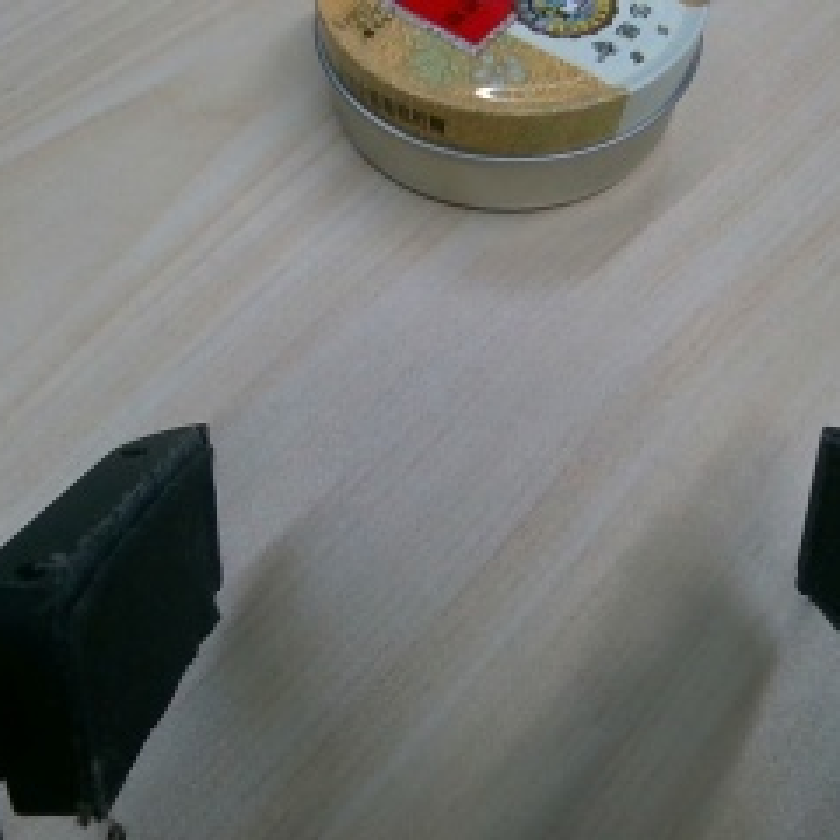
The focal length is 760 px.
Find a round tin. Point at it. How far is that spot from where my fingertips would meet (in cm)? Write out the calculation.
Where the fingertips would meet: at (509, 470), depth ≈ 11.4 cm
Round tin: at (502, 96), depth ≈ 12.1 cm
Forward = object depth − fingertip depth = 12.1 − 11.4 = 0.7 cm
Right of the fingertips ≈ 0.0 cm
Down from the fingertips ≈ -5.9 cm
Total distance = √(forward² + right² + down²) = √(0.7² + 0.0² + (-5.9)²) = 5.9 cm
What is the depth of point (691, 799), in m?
0.100
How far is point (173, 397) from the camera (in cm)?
12.5
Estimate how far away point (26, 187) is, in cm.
14.3
